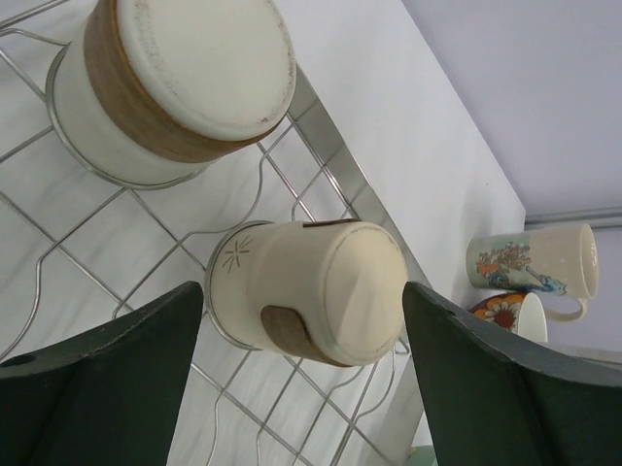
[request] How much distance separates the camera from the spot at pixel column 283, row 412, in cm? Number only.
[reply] 29.7
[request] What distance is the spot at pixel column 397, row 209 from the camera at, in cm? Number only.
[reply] 42.8
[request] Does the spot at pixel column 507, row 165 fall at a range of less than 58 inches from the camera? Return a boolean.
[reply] True
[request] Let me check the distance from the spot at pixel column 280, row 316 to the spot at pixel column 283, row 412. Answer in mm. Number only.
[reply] 165
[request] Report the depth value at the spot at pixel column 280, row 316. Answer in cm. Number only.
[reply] 16.7
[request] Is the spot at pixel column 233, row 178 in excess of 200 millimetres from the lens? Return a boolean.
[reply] True
